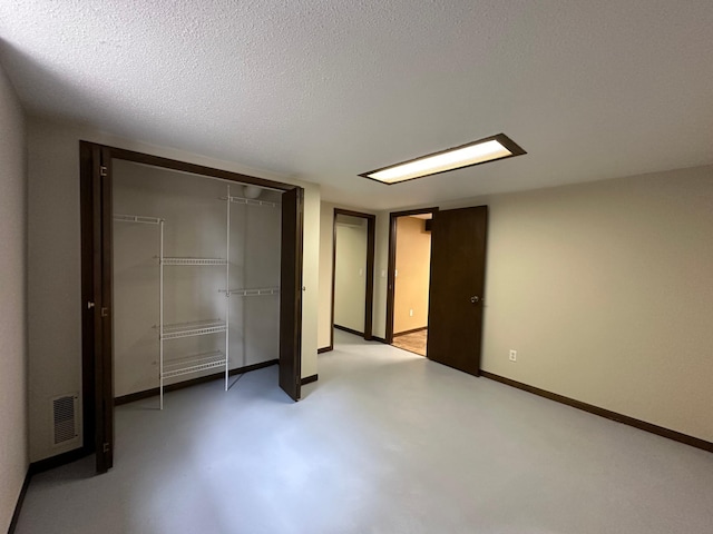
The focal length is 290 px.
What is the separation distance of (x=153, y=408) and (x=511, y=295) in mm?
3820

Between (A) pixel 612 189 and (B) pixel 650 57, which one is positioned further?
(A) pixel 612 189

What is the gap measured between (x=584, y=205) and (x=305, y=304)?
2.97 meters

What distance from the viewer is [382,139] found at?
196 cm

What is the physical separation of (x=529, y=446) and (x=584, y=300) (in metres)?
1.51

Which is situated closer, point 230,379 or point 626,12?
point 626,12

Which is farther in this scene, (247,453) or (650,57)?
(247,453)

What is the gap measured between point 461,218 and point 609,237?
1.50 m

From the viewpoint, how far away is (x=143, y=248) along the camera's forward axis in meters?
2.73

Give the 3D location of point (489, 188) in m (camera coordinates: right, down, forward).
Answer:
(1.47, -0.87, 3.24)

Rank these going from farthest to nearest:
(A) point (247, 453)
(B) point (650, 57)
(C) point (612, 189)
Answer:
(C) point (612, 189)
(A) point (247, 453)
(B) point (650, 57)

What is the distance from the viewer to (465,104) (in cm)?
148

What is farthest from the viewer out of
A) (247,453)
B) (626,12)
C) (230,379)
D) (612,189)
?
(230,379)

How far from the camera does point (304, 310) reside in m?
3.16

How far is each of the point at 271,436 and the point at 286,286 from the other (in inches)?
52.2

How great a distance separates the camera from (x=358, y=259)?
536 cm

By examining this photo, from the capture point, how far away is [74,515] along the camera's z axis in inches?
60.6

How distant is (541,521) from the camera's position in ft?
5.25

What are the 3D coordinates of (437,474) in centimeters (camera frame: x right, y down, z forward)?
(53, 137, 193)

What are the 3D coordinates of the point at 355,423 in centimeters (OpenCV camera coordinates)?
(0, 134, 250)

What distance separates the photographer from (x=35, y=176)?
1.79 m

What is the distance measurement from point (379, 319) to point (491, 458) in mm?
2966

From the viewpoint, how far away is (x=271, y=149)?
2219 mm
